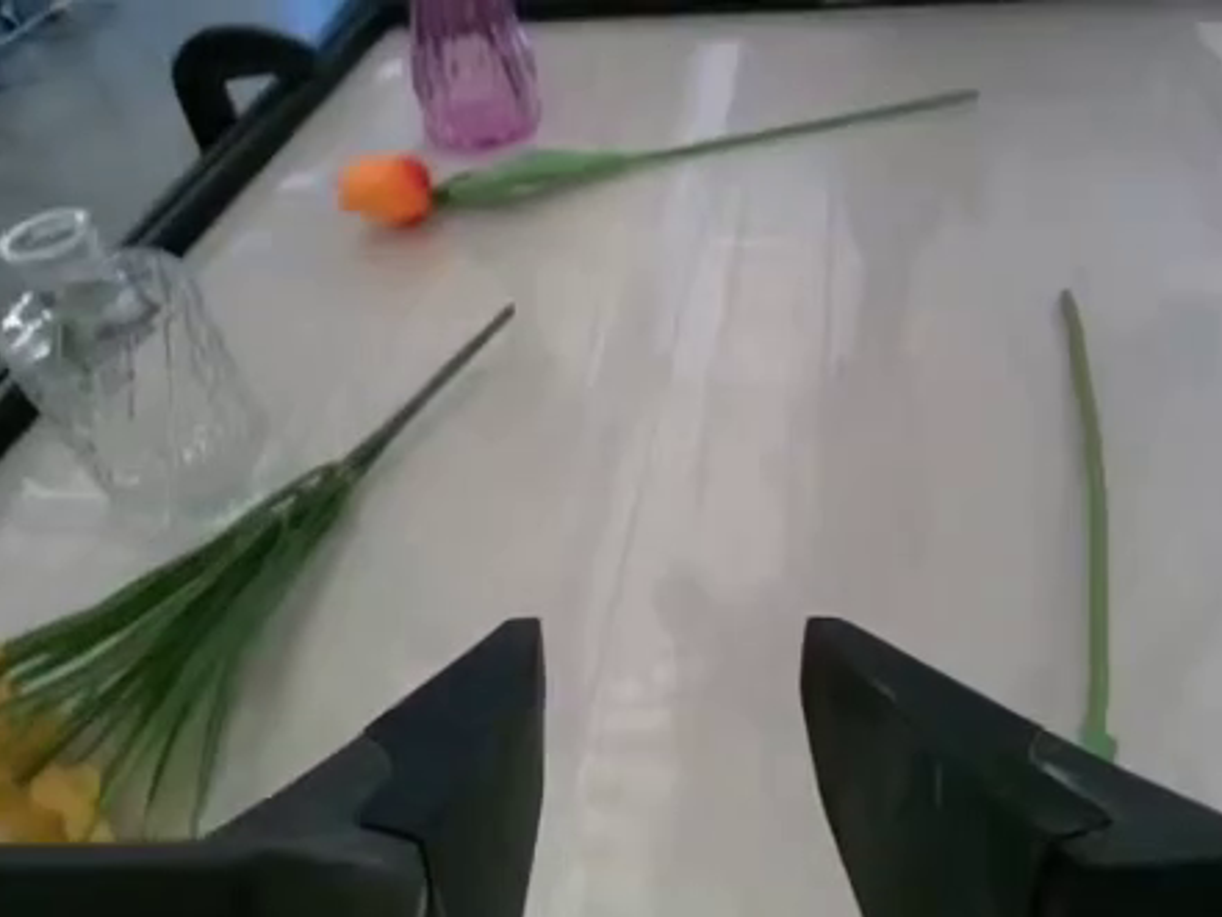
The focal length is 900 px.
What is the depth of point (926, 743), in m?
0.07
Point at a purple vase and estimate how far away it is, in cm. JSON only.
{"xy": [472, 65], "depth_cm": 47.1}
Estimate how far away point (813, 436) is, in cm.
31.9
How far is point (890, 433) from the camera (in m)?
0.32
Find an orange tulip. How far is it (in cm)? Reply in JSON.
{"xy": [389, 189], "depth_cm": 42.8}
